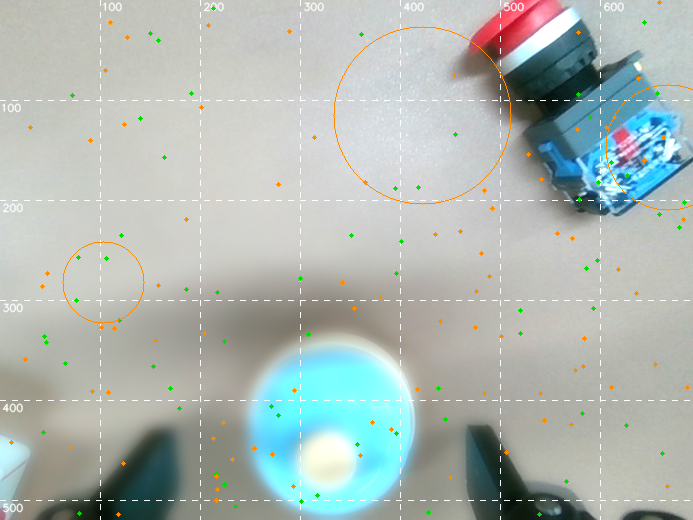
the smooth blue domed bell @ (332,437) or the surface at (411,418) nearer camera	smooth blue domed bell @ (332,437)
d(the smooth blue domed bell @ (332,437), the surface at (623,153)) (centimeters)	13.2
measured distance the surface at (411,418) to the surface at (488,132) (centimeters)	11.2
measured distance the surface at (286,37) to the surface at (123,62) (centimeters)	6.2
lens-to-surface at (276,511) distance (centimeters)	20.4
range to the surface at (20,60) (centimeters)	18.6
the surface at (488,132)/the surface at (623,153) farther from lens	surface at (488,132)
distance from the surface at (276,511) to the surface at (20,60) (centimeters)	20.4
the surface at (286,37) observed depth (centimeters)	18.4
